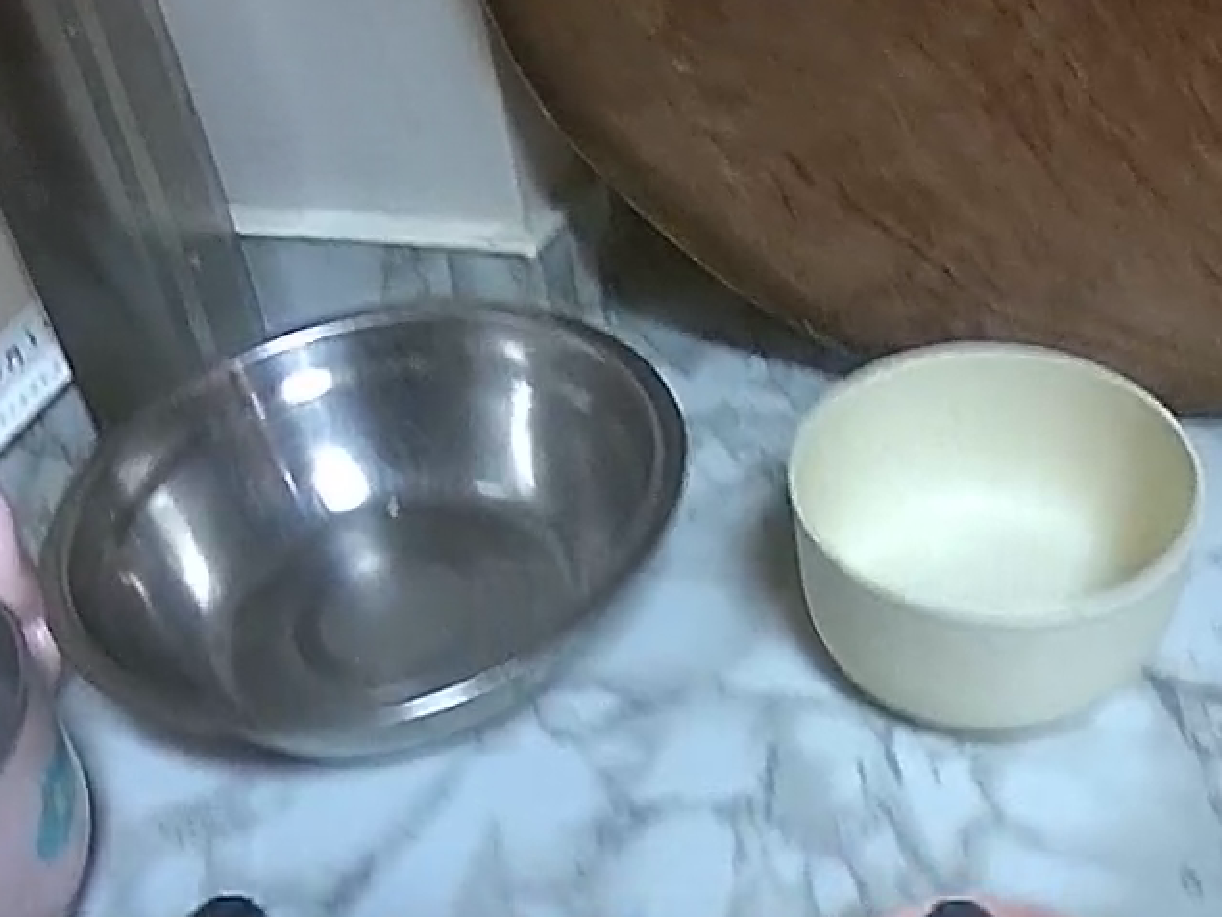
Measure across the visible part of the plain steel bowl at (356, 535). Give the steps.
Actual span ≈ 18.5 cm
Edges: (53, 617), (685, 453)
Span in pixels = √((685 − 53)² + (617 − 453)²) = 653 px
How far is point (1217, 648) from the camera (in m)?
0.392
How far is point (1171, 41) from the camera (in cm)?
37.0
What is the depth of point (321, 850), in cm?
38.3
